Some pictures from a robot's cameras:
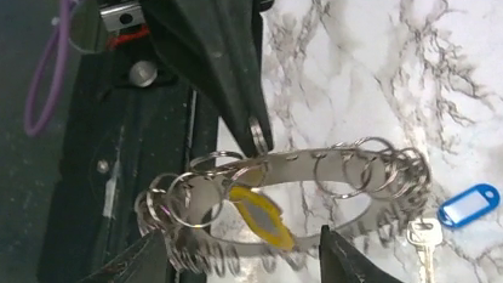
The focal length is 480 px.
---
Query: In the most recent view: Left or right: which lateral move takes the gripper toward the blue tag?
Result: right
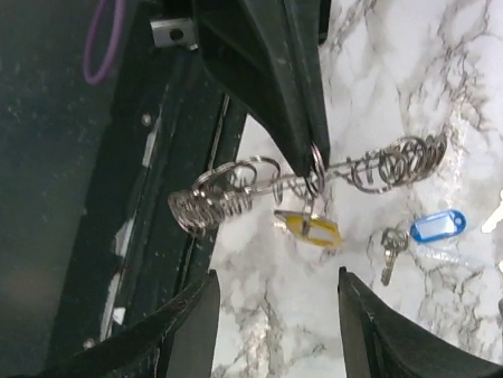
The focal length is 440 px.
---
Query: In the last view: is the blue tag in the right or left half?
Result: right
